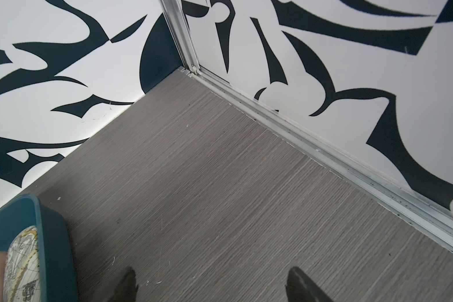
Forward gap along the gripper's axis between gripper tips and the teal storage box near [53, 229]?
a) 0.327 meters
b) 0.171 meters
b
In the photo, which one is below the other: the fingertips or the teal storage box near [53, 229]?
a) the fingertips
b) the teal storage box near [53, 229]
a
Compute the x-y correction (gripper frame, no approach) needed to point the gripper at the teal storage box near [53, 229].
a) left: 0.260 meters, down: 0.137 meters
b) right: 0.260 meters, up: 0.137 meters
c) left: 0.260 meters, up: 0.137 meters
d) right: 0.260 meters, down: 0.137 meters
a
